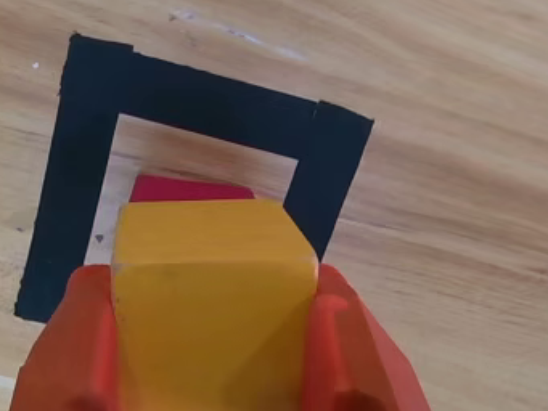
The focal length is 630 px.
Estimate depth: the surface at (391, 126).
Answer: 22.0 centimeters, roughly.
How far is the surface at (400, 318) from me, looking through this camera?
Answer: 24.0 centimeters or so.
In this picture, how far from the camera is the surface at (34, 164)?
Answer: That's 20.7 centimeters.
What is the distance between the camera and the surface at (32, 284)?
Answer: 21.8 centimeters.
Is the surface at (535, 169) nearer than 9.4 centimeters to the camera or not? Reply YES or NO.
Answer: NO.
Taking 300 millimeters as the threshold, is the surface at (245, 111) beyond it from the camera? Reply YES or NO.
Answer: NO.
